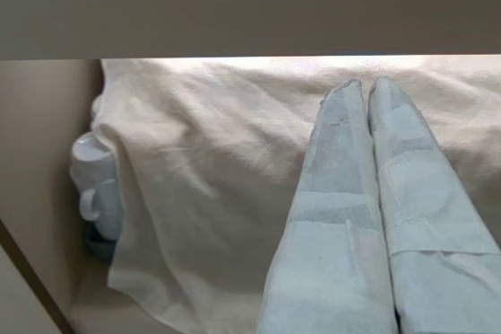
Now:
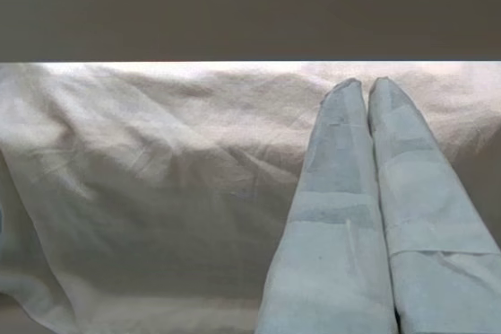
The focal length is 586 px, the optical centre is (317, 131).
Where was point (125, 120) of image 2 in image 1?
[246, 118]
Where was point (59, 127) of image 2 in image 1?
[180, 125]
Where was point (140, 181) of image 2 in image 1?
[264, 179]
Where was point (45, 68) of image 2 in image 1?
[163, 67]
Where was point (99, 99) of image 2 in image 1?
[220, 96]
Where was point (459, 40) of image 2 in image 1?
out of view
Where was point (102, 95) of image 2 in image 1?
[223, 93]
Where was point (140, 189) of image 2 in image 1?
[262, 186]
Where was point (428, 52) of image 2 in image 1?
out of view
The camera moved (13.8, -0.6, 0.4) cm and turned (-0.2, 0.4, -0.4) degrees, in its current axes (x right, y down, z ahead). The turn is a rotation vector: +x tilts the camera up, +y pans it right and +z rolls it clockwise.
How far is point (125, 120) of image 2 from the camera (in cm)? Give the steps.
In image 1: (246, 118)
Lens distortion: small
Without the rotation = (246, 118) rotated by (0.2, -0.4, 0.4) degrees = (242, 115)
Parallax in x = 242 − 125 = 117 px
Pixels from centre = 242 − 317 = -75 px
Depth = (focal length × move right − pixels from centre × move ahead) / parallax = (586 × 13.8 − (-75) × 0.4) / 117 = (8086.8 − (-30)) / 117 = 8116.8 / 117 = 69.4 cm
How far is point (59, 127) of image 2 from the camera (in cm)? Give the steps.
In image 1: (180, 125)
Lens distortion: small
Without the rotation = (180, 125) rotated by (0.2, -0.4, 0.4) degrees = (176, 122)
Parallax in x = 176 − 59 = 117 px
Pixels from centre = 176 − 317 = -141 px
Depth = (focal length × move right − pixels from centre × move ahead) / parallax = (586 × 13.8 − (-141) × 0.4) / 117 = (8086.8 − (-56.4)) / 117 = 8143.2 / 117 = 69.6 cm
